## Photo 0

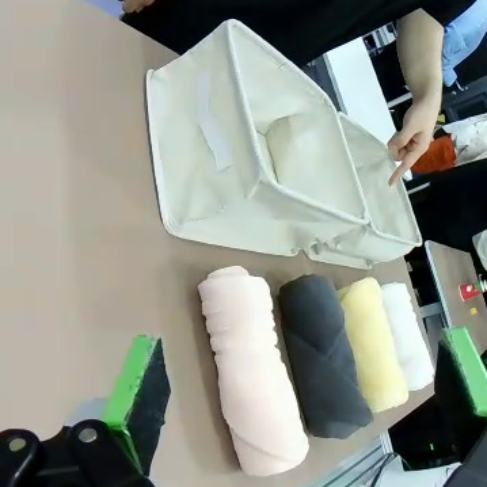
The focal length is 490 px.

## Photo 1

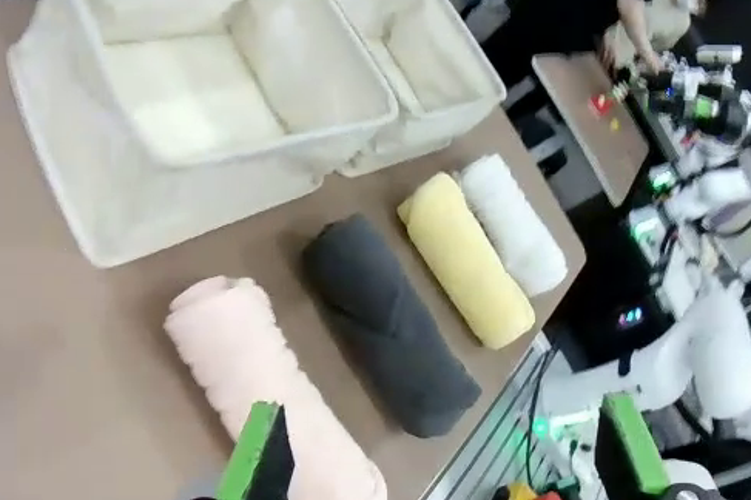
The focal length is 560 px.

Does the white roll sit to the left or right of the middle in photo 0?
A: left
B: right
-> B
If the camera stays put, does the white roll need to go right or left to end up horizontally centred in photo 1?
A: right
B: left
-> B
